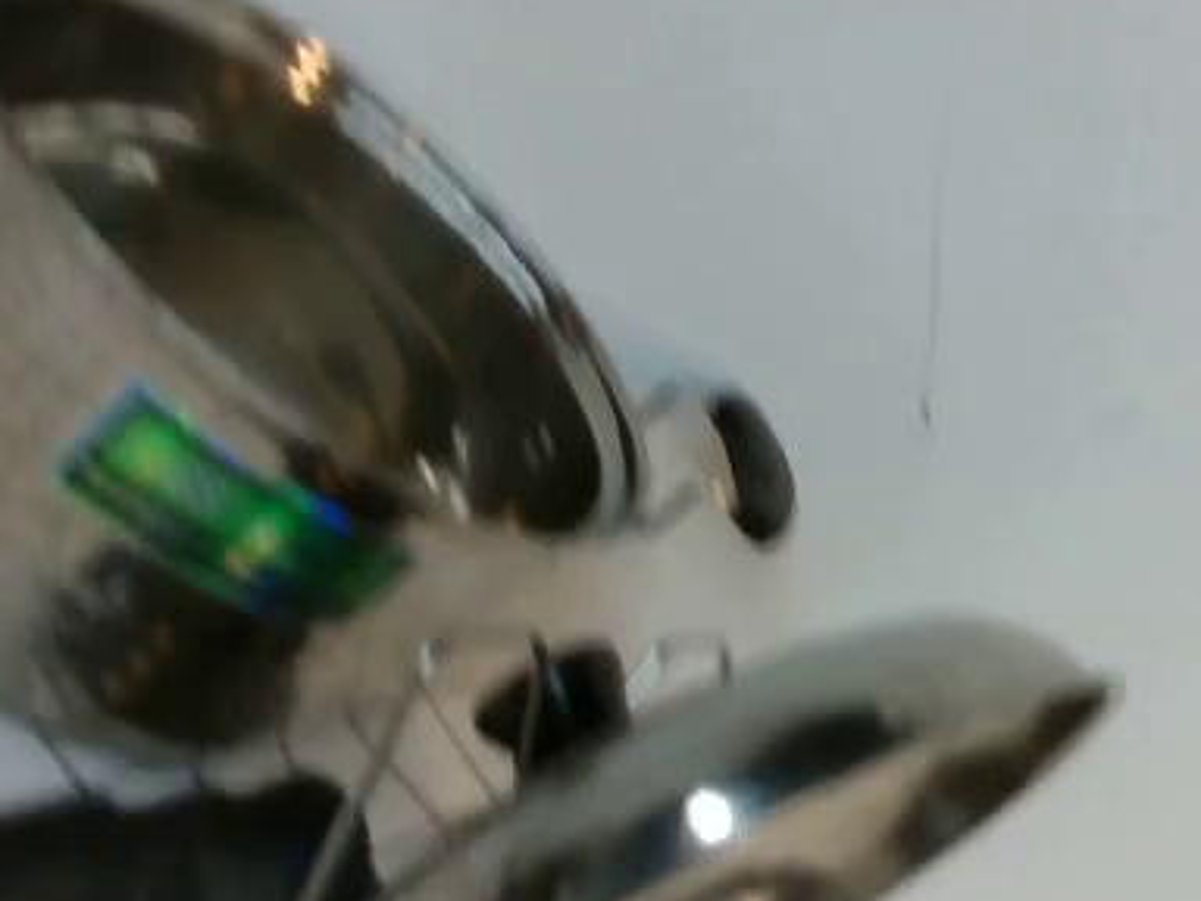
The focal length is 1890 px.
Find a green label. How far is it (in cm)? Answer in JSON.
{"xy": [254, 539], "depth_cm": 46.0}
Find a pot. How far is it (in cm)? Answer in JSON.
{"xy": [239, 411], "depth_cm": 43.5}
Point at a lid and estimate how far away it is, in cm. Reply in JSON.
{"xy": [677, 858], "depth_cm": 33.5}
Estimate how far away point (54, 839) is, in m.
0.455
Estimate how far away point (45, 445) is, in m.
0.446
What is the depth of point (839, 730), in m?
0.354
